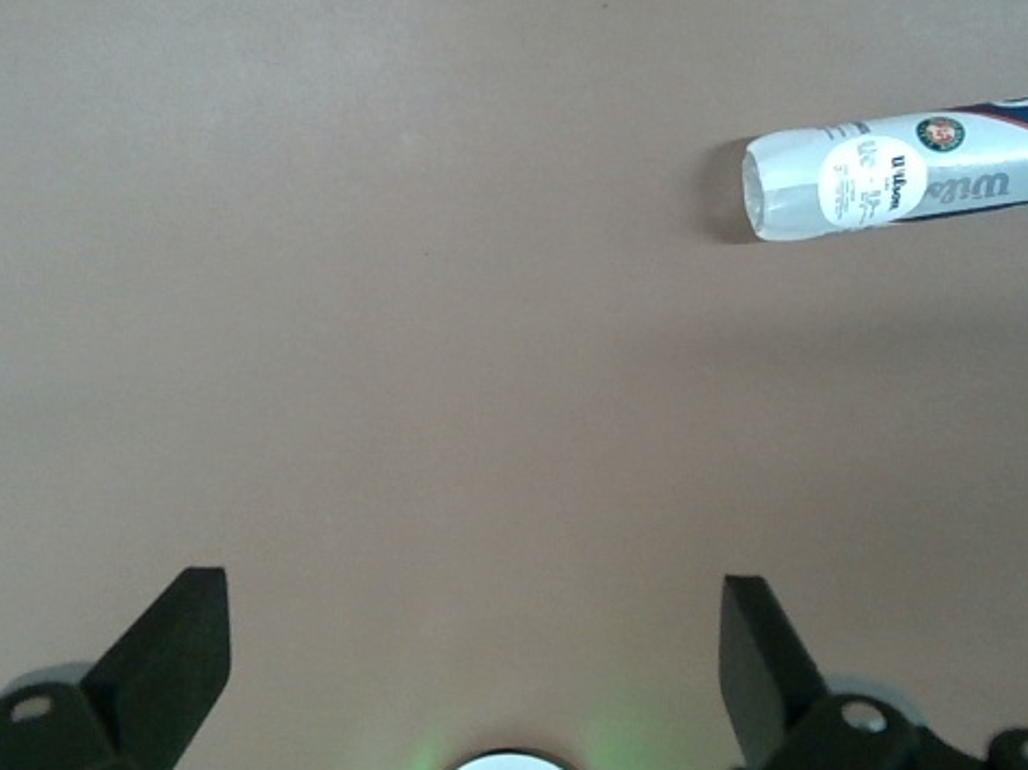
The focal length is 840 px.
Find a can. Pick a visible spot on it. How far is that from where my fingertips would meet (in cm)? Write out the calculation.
Where the fingertips would meet: at (475, 622), depth: about 16.4 cm
Can: at (816, 182), depth: about 54.5 cm
Ahead = object depth - fingertip depth = 54.5 - 16.4 = 38.1 cm
Right of the fingertips: about 19.8 cm
Down from the fingertips: about -14.2 cm
Total distance = sqrt(ahead^2 + right^2 + down^2) = sqrt(38.1^2 + 19.8^2 + (-14.2)^2) = 45.2 cm
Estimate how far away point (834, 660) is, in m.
0.701
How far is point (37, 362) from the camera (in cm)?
66.5
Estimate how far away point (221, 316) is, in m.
0.652
